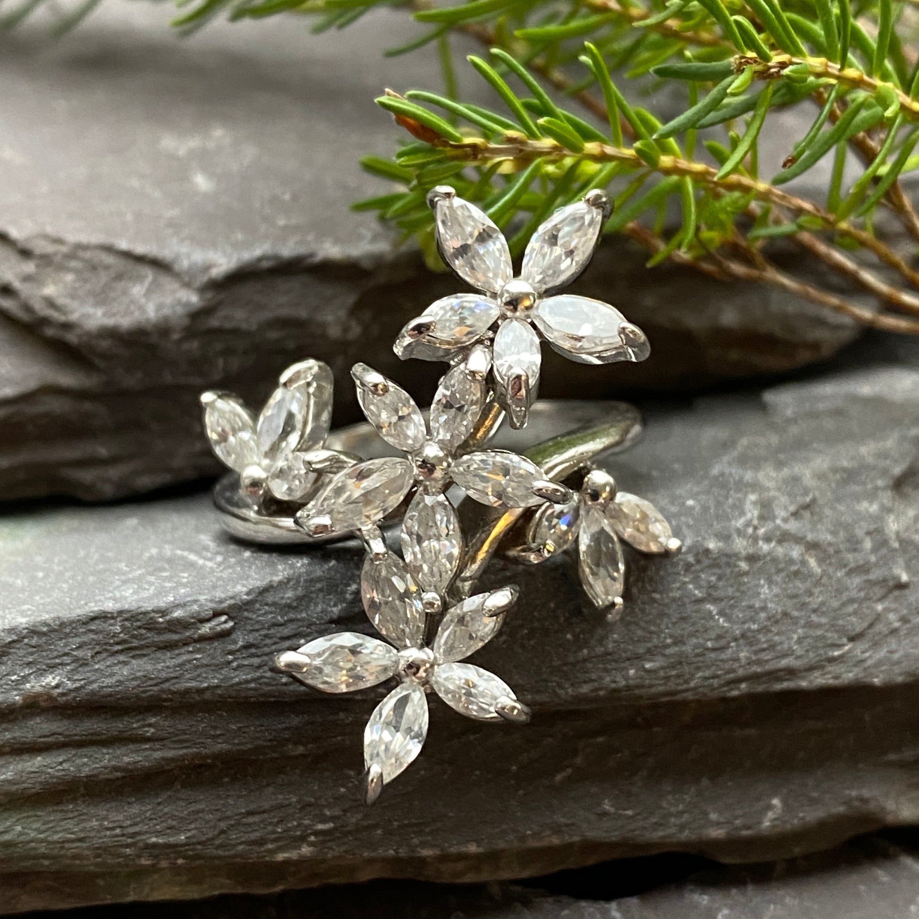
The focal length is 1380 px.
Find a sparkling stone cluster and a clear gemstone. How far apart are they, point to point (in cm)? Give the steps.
Sparkling stone cluster: pixel (440, 467), depth ≈ 6.3 cm
Clear gemstone: pixel (362, 494), depth ≈ 6.3 cm
Gap across the image ≈ 0.4 cm
Depth gap = 6.3 - 6.3 = 0.0 cm
Distance = √(gap across the image² + depth gap²) = √(0.4² + 0.0²) = 0.4 cm
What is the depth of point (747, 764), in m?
0.070
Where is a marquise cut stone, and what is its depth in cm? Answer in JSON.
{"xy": [589, 330], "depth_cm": 6.1}
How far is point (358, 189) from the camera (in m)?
0.079
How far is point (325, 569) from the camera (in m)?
0.067
